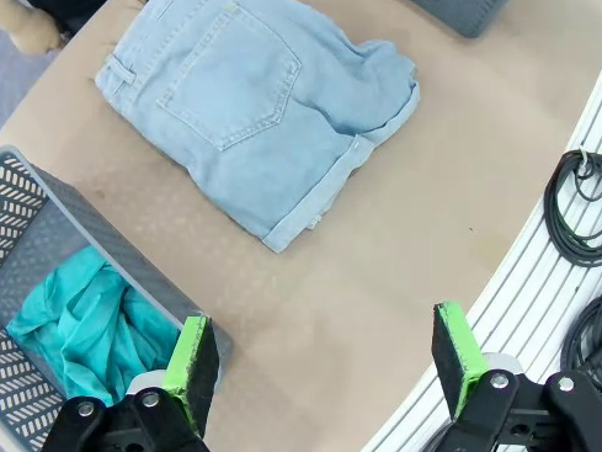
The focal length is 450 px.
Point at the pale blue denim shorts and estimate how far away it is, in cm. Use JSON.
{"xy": [235, 79], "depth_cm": 41.9}
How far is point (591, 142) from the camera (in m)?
0.635
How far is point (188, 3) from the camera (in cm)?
44.9
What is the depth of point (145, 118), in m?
0.445
